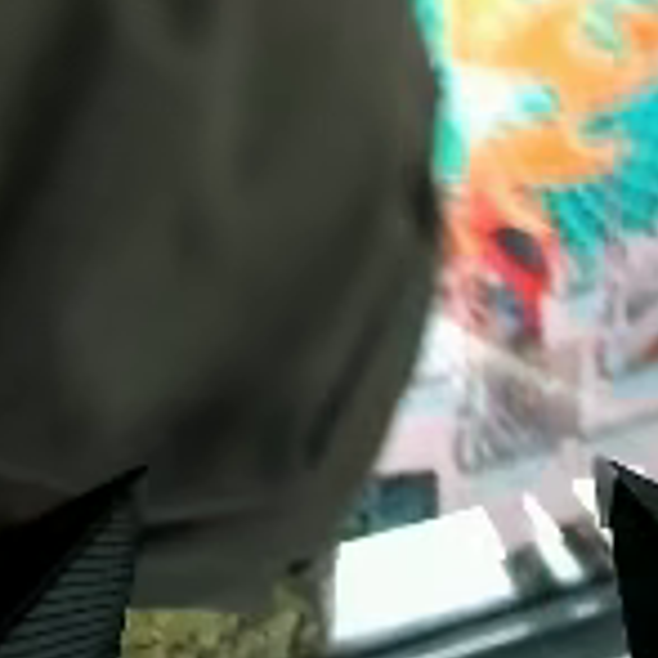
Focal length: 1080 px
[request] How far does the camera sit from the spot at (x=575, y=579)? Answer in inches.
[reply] 15.6 inches
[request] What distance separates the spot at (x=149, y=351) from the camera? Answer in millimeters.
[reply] 297 millimeters
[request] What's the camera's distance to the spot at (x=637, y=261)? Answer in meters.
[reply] 0.342 meters
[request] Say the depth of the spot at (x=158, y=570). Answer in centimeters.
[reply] 33.5 centimeters
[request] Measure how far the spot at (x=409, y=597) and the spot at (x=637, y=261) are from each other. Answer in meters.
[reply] 0.140 meters
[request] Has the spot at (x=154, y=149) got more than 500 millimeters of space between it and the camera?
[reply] no
